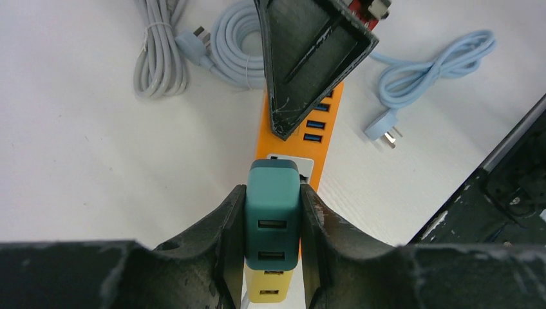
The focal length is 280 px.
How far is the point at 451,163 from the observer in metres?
0.34

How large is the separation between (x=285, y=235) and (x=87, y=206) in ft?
0.86

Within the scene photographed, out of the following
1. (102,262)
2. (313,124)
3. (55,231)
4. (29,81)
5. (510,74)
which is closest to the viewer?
(102,262)

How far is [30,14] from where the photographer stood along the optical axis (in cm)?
32.0

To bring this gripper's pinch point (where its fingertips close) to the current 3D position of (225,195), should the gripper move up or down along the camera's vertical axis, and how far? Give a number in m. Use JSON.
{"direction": "down", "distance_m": 0.025}

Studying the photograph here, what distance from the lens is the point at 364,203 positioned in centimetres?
31.9

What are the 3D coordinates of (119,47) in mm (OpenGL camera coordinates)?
(-185, 126, -323)

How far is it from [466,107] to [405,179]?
0.432 feet

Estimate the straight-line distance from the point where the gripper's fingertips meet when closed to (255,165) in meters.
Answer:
0.02

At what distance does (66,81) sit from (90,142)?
78 millimetres

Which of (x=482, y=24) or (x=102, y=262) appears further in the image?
(x=482, y=24)

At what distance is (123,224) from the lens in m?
0.29

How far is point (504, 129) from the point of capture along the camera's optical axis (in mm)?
356

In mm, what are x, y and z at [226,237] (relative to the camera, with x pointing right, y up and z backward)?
(-15, -25, -83)

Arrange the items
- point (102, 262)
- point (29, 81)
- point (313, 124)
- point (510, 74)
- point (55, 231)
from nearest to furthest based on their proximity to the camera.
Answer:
point (102, 262) < point (313, 124) < point (55, 231) < point (29, 81) < point (510, 74)

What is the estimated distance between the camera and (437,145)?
342 millimetres

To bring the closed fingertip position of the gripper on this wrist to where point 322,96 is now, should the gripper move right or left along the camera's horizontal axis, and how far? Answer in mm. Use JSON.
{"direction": "right", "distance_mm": 29}

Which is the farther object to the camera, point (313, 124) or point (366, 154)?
point (366, 154)

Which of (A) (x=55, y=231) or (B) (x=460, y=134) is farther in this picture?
(B) (x=460, y=134)

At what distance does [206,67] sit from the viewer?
0.32m

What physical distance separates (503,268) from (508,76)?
45.9 cm

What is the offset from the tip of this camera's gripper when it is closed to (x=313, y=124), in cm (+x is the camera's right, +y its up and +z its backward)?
(2.6, 3.9, -3.4)

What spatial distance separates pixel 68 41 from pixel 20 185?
16.8 cm

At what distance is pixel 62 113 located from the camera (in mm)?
303

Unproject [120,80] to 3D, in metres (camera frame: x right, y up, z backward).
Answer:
(-0.179, 0.086, -0.317)

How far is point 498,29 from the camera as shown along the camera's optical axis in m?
0.38

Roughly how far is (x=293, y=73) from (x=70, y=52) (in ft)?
0.99
